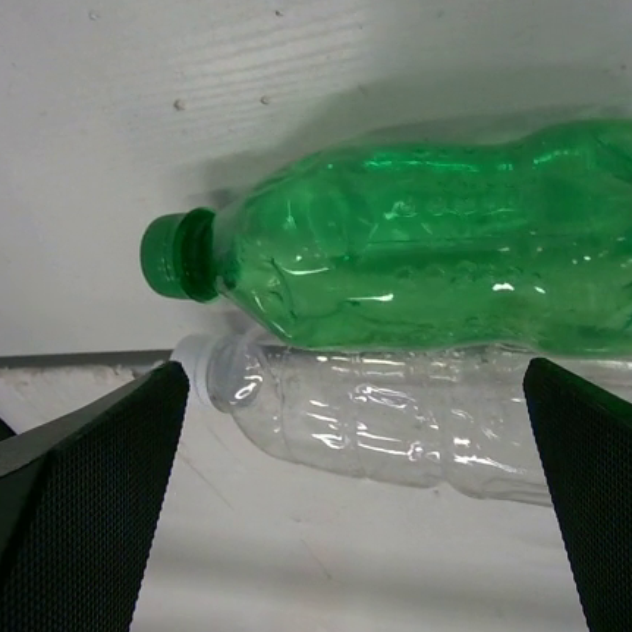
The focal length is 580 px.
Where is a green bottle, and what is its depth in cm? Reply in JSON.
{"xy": [534, 244], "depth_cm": 13.5}
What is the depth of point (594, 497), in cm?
10.7
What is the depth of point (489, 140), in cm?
16.9
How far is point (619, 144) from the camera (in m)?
0.135
